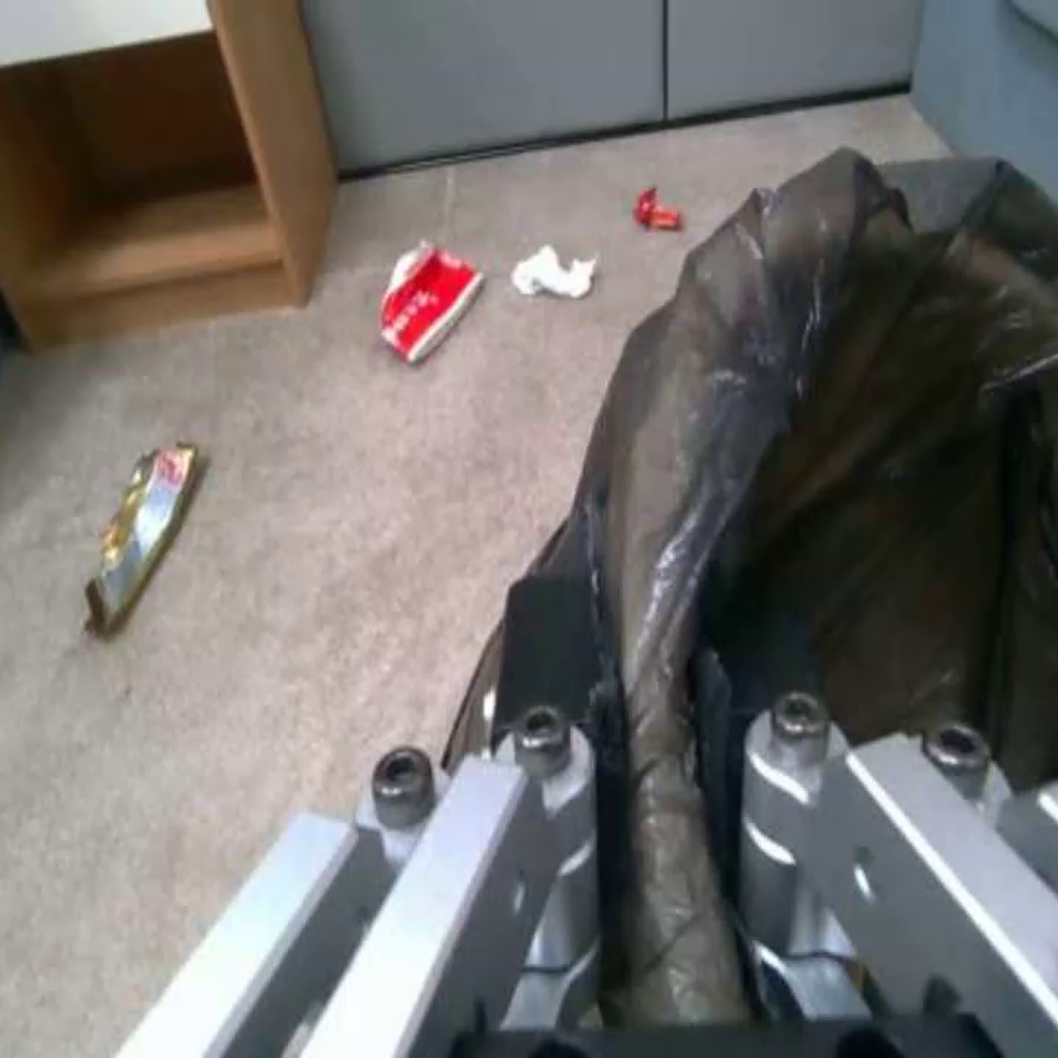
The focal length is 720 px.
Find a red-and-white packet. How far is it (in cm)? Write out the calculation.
Position in the image: (435, 284)
Edges: (389, 344), (453, 256)
Apparent span = √((453 - 389)² + (344 - 256)²) = 109 px
True span ≈ 14.6 cm
Distance from the camera = focal length · true span / apparent span = 720 · 14.6 / 109 = 96.4 cm
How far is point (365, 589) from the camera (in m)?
0.706
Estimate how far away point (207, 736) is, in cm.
62.5
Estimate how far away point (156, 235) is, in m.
1.050
